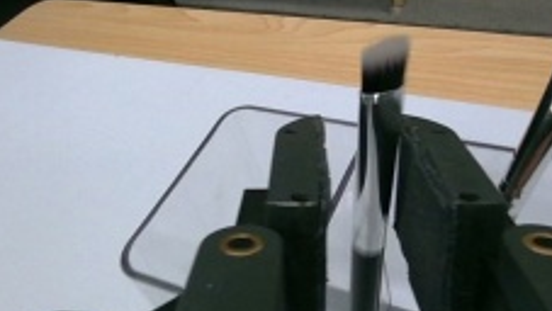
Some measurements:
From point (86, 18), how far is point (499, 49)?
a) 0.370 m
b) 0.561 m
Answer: a
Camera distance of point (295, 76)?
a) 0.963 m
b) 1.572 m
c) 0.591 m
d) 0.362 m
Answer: d
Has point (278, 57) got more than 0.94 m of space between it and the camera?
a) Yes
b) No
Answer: b
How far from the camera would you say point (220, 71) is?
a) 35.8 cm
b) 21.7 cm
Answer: a
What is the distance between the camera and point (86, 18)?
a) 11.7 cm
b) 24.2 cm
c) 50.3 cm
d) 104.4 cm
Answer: c
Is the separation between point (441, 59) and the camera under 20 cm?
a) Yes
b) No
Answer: b
